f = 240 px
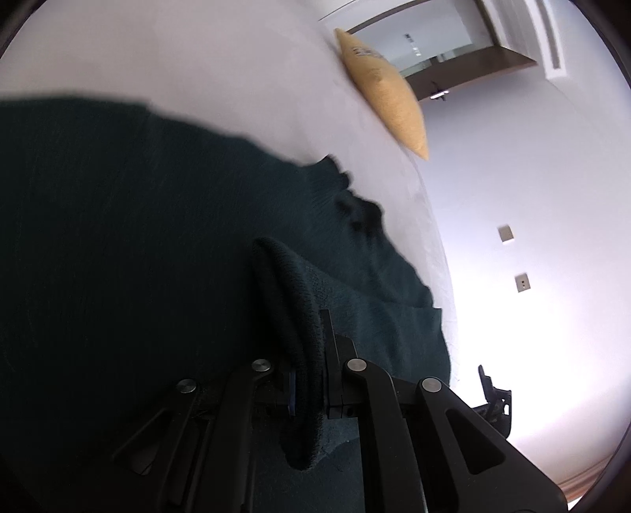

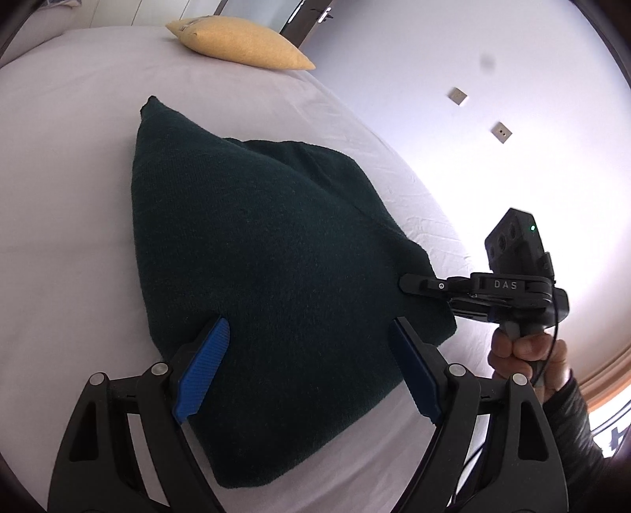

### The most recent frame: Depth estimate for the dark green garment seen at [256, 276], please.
13 cm

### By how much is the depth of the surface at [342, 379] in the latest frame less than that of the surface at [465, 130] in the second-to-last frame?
140 cm

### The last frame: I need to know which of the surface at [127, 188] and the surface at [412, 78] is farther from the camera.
the surface at [412, 78]

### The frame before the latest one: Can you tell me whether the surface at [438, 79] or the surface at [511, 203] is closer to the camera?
the surface at [511, 203]

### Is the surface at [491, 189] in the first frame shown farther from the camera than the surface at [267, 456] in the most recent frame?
yes

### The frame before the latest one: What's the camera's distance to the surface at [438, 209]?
157 cm

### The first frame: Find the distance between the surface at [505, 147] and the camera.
125 cm

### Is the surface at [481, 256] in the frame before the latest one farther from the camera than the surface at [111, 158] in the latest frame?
yes

